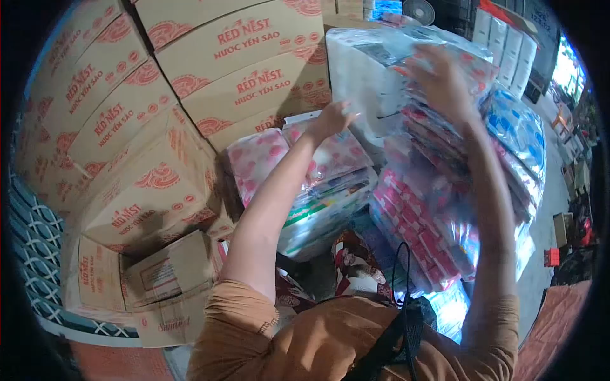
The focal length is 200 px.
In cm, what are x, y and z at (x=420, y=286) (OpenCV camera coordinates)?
(36.3, 31.5, 49.4)

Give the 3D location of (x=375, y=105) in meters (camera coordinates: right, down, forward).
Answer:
(0.205, -0.252, 0.524)

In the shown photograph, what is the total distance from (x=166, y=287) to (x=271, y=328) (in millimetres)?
595

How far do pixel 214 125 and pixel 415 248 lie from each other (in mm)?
843

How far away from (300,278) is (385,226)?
22.29 inches

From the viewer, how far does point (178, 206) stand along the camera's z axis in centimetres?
53.0

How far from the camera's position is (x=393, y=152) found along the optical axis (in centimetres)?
47.5

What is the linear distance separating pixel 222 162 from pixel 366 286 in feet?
2.644

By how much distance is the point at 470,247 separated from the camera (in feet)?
0.984

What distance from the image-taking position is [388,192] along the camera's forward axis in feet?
1.811

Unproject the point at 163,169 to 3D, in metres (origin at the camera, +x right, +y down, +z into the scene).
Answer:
(-0.376, -0.050, 0.407)

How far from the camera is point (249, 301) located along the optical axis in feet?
0.583

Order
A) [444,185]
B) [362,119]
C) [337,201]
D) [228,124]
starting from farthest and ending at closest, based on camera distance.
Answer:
[228,124]
[337,201]
[362,119]
[444,185]

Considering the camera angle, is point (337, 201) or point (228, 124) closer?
point (337, 201)

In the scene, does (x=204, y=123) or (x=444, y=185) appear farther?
(x=204, y=123)

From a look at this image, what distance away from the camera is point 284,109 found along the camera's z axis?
2.501ft

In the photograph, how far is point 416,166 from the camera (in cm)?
42.3

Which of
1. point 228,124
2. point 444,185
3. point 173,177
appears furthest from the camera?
point 228,124

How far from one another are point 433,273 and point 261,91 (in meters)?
0.853

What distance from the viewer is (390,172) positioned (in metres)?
0.518

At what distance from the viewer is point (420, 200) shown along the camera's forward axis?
1.422 ft

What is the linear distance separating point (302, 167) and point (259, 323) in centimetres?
24.5

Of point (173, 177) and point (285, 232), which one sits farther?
point (285, 232)
